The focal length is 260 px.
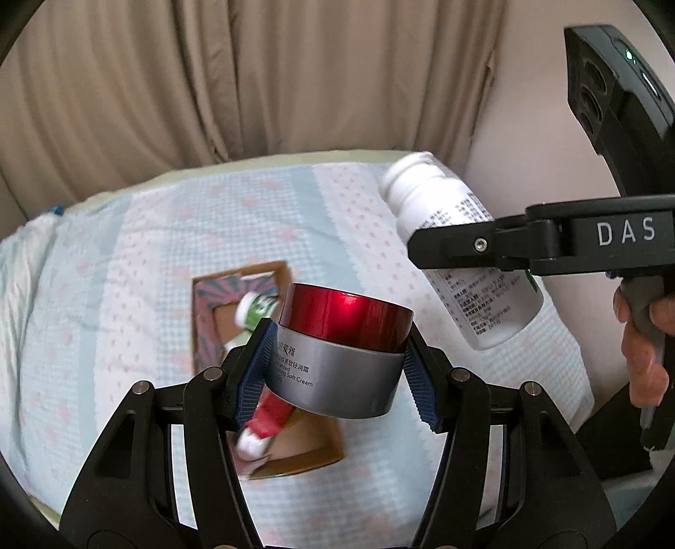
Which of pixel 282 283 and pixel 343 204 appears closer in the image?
pixel 282 283

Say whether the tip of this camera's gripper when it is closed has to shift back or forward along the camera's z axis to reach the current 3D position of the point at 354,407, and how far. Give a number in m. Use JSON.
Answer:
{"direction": "back", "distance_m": 0.047}

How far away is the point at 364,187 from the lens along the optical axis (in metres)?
0.75

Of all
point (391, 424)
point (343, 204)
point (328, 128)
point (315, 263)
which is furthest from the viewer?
point (328, 128)

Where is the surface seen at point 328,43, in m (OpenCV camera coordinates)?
(-0.028, -0.640, 0.557)

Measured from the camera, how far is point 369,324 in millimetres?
87

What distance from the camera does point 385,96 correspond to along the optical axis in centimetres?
73.9

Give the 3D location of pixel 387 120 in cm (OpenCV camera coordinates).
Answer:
(17.8, -51.6, 82.4)

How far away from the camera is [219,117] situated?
26.75 inches

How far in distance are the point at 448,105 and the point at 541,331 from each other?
0.86 m

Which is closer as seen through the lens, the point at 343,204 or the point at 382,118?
the point at 343,204

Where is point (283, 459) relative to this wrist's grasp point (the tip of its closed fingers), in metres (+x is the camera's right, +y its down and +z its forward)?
(-0.082, 0.262, 0.177)

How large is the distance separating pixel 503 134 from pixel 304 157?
0.75 m

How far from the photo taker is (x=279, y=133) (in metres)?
0.79

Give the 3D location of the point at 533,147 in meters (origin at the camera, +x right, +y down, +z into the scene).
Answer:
(0.660, -0.394, 0.628)

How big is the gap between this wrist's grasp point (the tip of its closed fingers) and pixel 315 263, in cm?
44.2

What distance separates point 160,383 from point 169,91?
755 mm

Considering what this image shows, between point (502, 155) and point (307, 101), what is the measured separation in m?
0.72

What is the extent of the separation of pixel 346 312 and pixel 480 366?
1.615 feet

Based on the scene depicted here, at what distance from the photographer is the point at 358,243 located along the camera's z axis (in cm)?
61.5

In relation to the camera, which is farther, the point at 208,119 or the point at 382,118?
the point at 382,118

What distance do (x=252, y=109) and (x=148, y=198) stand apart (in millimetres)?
440

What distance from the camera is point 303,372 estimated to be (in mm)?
86

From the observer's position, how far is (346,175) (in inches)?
30.50

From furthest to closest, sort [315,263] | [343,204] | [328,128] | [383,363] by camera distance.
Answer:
[328,128]
[343,204]
[315,263]
[383,363]

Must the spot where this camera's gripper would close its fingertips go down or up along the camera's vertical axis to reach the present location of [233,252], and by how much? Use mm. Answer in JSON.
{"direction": "up", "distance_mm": 60}

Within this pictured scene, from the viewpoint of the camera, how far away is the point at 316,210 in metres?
0.67
